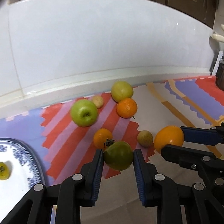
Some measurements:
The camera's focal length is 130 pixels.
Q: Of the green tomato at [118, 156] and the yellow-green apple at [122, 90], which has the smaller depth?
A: the green tomato
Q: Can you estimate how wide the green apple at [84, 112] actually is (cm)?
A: 4.9 cm
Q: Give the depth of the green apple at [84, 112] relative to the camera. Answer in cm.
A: 21.5 cm
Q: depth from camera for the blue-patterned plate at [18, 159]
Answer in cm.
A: 16.1 cm
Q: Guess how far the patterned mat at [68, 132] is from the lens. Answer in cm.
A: 22.6 cm
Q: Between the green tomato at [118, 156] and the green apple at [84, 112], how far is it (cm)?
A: 12.4 cm
